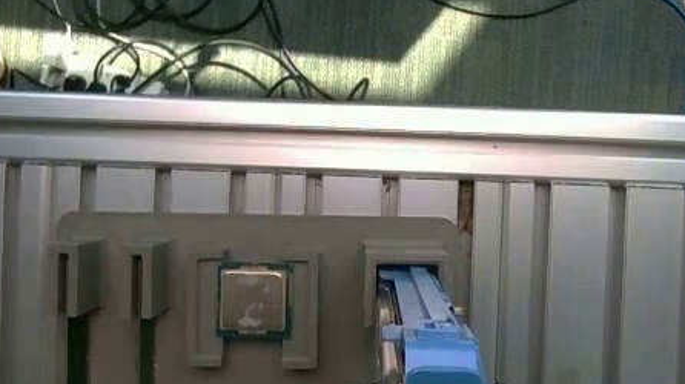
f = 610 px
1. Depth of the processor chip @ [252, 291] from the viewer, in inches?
Around 11.7 in
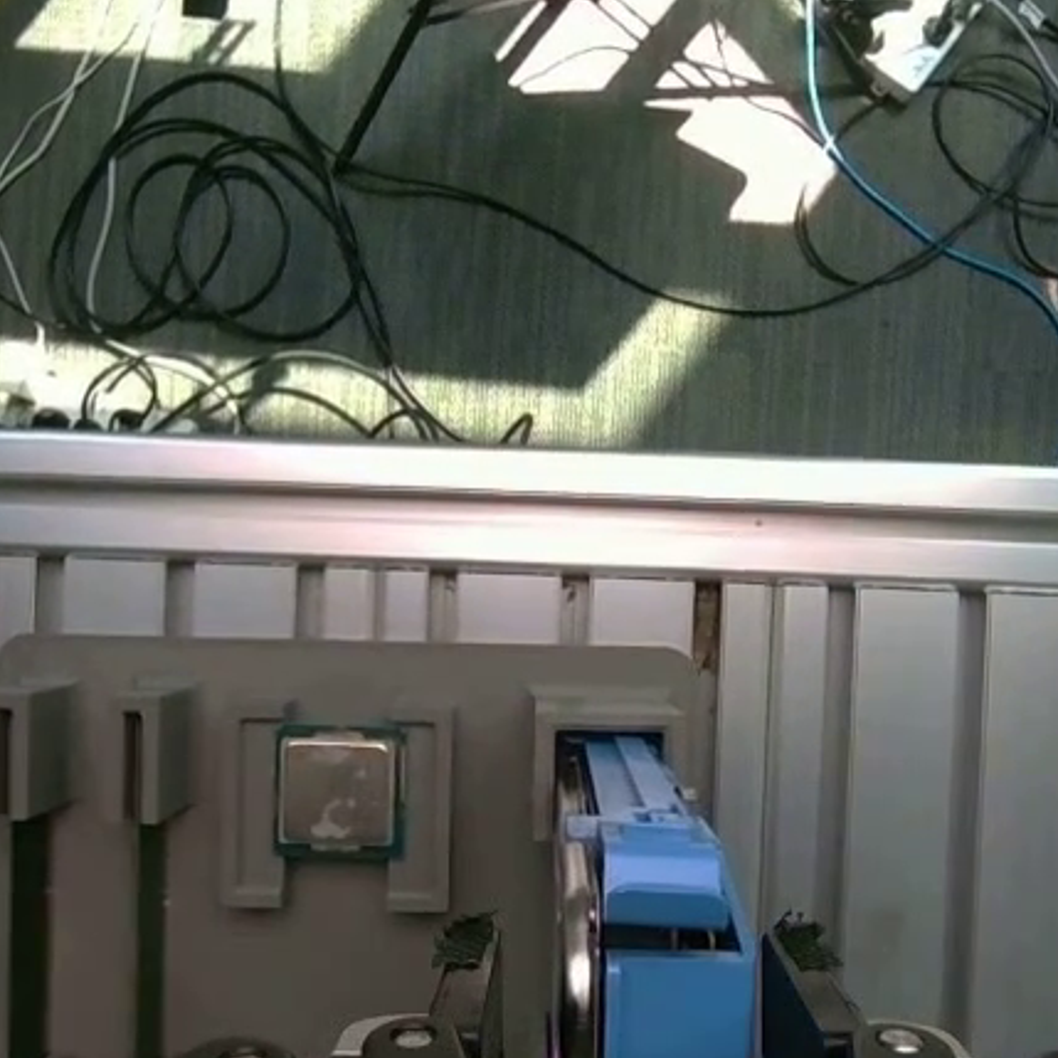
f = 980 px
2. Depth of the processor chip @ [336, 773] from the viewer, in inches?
Around 10.7 in
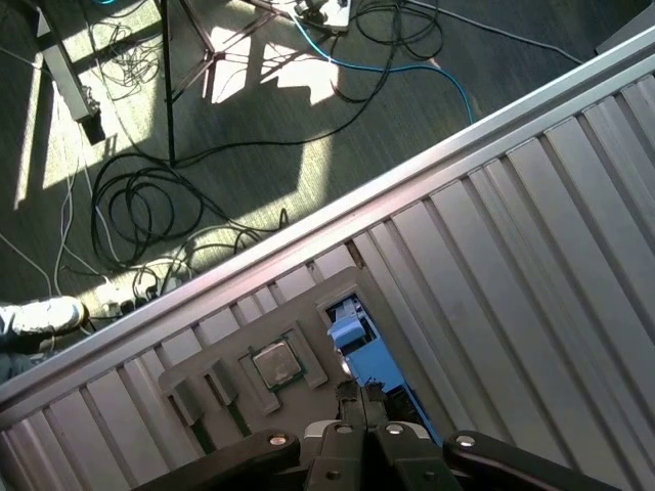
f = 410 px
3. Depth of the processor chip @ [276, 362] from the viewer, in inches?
Around 13.6 in
